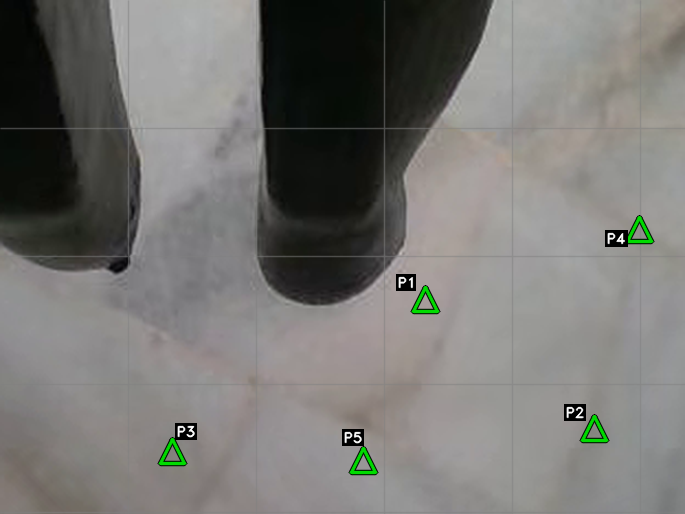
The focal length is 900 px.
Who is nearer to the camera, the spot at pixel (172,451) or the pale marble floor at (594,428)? The spot at pixel (172,451)
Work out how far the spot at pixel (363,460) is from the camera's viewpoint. 66.4 centimetres
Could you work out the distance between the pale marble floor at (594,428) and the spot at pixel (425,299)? 18.2 centimetres
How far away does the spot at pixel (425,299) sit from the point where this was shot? 69.0 centimetres
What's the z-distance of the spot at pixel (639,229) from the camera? 75.4 centimetres
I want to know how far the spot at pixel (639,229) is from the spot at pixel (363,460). 30.0 centimetres
